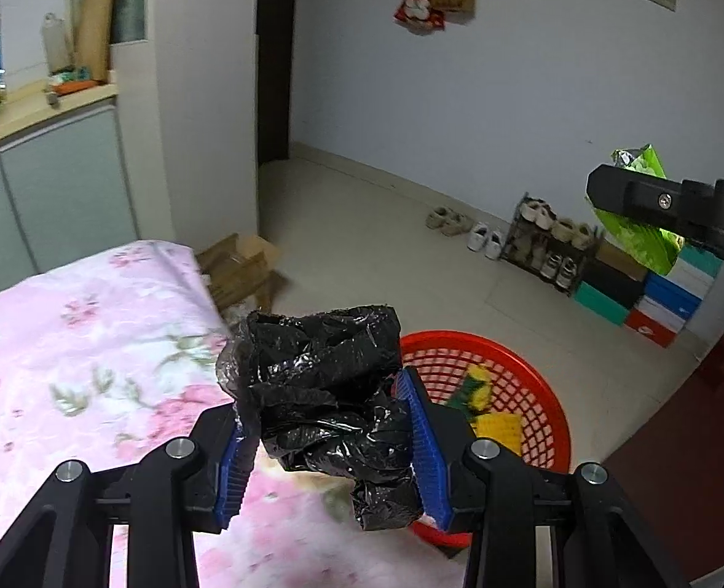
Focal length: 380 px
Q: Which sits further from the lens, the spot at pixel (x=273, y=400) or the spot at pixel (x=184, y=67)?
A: The spot at pixel (x=184, y=67), I'd say.
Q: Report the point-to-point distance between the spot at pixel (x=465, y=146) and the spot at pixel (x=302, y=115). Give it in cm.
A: It's about 108.1 cm.
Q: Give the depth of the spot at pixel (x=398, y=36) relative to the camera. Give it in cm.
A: It's roughly 161.9 cm from the lens.
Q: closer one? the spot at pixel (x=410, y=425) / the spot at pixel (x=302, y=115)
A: The spot at pixel (x=410, y=425) is nearer.
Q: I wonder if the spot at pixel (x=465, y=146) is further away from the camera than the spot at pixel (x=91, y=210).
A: yes
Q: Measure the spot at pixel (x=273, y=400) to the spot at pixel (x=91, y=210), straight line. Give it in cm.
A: 119.1 cm or so.
